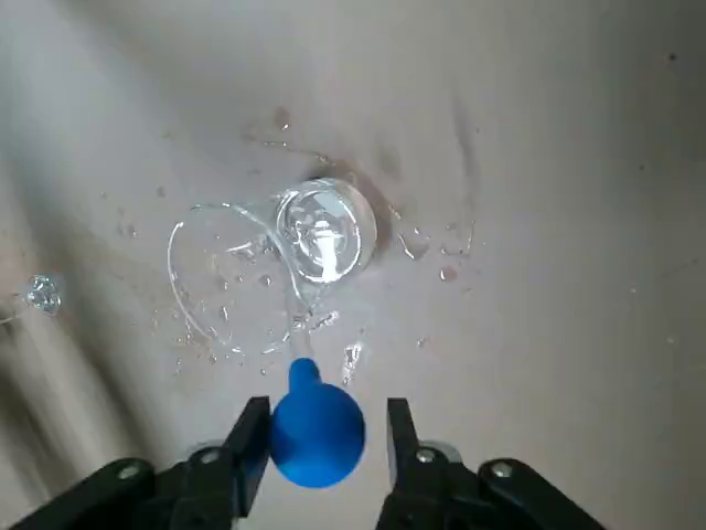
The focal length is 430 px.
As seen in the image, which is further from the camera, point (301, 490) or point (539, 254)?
point (301, 490)

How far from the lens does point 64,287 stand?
0.539m

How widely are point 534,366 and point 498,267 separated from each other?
0.078 m

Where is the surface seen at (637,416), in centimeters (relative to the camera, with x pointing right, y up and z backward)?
(19.0, -10.1, -28.5)

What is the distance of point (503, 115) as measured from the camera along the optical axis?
26.4 centimetres

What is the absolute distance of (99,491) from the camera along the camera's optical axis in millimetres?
93

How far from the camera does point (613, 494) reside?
30.9cm

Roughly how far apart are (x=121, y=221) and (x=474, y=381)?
0.386m

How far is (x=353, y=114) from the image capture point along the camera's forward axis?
12.01 inches

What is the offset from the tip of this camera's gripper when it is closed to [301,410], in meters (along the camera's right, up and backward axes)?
(-0.009, 0.007, 0.014)

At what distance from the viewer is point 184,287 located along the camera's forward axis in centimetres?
44.0

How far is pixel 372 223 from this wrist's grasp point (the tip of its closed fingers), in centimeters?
19.0

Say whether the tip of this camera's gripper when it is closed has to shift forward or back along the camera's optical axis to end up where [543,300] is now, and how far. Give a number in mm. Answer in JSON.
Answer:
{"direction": "forward", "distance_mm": 133}

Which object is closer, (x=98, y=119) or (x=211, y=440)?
(x=98, y=119)

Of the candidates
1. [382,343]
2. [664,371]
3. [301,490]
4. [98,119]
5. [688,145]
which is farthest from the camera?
[301,490]

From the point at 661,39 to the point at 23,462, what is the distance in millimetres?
1059

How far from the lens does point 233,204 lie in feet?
1.242

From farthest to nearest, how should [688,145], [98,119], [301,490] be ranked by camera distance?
[301,490]
[98,119]
[688,145]

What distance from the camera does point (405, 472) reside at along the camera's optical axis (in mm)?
101

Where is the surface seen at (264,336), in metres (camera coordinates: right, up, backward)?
(-0.087, -0.067, -0.412)

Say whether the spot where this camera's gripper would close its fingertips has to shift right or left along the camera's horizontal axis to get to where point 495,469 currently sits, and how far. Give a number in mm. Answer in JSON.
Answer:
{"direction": "right", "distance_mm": 42}

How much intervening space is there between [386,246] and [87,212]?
1.167ft

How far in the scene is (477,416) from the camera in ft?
1.112

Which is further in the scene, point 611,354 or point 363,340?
point 363,340

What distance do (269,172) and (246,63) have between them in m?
0.084

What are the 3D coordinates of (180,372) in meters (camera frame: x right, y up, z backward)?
(-0.200, -0.122, -0.489)

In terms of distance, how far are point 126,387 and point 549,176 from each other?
547 mm
